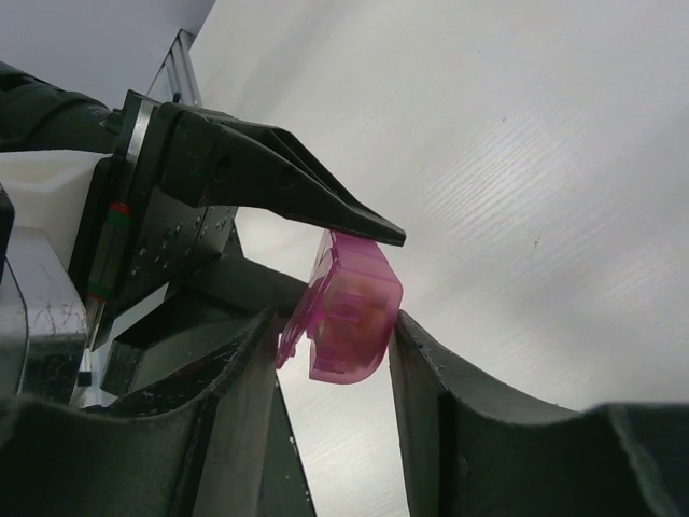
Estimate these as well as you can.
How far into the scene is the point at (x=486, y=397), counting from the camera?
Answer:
about 7.5 cm
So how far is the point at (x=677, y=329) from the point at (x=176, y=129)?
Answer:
about 23.7 cm
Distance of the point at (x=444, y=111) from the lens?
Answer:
about 31.7 cm
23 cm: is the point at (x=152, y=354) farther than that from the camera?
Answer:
no
